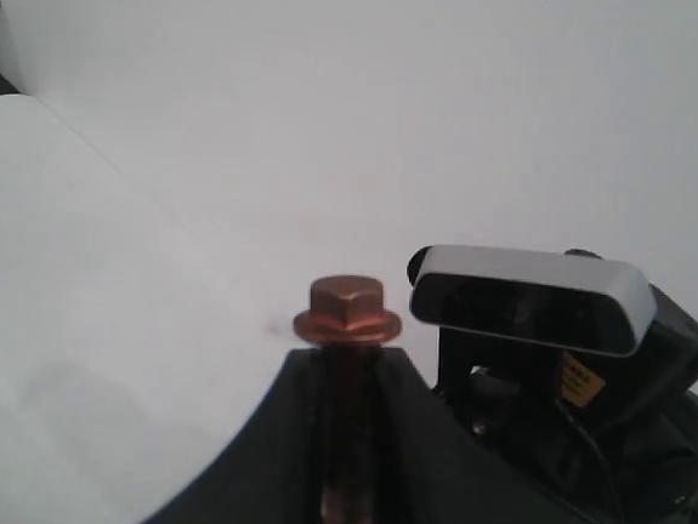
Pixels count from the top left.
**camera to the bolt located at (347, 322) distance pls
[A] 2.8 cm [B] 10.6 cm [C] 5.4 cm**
B

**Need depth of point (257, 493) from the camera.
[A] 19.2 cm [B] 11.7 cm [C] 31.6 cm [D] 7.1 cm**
D

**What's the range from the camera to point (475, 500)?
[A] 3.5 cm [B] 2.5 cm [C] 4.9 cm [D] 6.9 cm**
D

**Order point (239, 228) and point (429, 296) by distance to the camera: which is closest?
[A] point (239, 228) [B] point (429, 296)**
B

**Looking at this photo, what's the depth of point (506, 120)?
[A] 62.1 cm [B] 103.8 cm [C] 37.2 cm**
A

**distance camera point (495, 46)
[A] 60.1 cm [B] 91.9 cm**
A

